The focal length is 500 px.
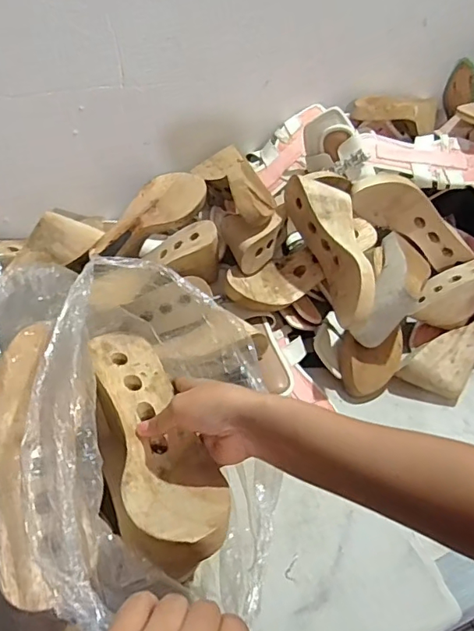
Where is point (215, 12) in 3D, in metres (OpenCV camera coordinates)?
(-0.028, -0.402, 0.652)

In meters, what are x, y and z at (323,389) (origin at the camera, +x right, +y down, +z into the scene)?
(0.120, 0.102, 0.700)

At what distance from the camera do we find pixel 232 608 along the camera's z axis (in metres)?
0.327

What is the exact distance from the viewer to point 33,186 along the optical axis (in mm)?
752

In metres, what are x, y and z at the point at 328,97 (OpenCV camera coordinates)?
(0.152, -0.361, 0.813)

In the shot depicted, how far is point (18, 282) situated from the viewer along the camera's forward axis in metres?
0.626

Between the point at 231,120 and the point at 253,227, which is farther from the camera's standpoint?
the point at 231,120

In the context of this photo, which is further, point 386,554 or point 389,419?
point 389,419

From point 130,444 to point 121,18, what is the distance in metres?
0.521

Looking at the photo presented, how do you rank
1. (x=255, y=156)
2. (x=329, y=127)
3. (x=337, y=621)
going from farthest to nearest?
(x=255, y=156)
(x=329, y=127)
(x=337, y=621)

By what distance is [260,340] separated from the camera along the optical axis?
64.5 cm

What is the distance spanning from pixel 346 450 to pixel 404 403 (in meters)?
0.384

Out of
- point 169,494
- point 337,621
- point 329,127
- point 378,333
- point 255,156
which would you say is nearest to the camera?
point 169,494

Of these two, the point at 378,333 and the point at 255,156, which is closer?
the point at 378,333

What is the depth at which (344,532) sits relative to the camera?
57.1cm

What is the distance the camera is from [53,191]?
0.765 meters

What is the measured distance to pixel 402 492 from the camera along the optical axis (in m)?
0.333

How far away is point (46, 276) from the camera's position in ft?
2.074

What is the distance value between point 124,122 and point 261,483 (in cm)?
55.6

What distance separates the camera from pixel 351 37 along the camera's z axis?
29.48 inches

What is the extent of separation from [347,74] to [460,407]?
1.788 ft

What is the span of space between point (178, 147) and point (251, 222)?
212 millimetres

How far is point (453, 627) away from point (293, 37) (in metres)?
0.765
